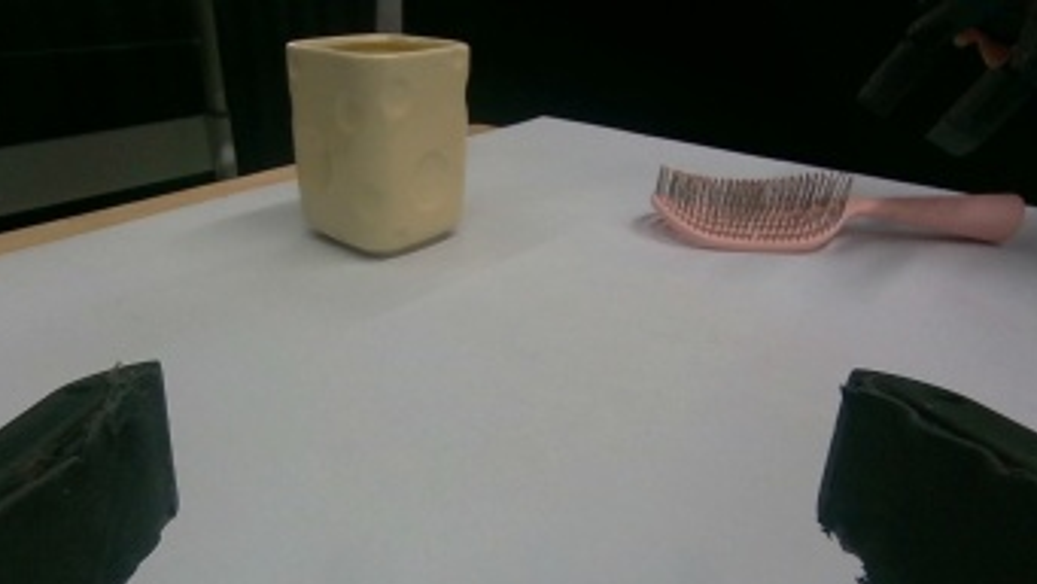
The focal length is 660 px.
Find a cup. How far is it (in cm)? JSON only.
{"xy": [375, 83], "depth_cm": 33.0}
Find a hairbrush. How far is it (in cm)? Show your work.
Location: (776, 214)
Endpoints: (655, 208), (1022, 215)
Apparent size = √((1022 − 655)² + (215 − 208)²) = 367 px
Physical size ≈ 22.9 cm
Distance = focal length × physical size ÷ apparent size = 660 × 22.9 ÷ 367 = 41.2 cm
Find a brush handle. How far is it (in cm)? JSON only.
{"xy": [965, 217], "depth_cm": 41.6}
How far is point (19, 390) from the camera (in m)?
0.27
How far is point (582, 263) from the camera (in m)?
0.39
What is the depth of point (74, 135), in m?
1.67
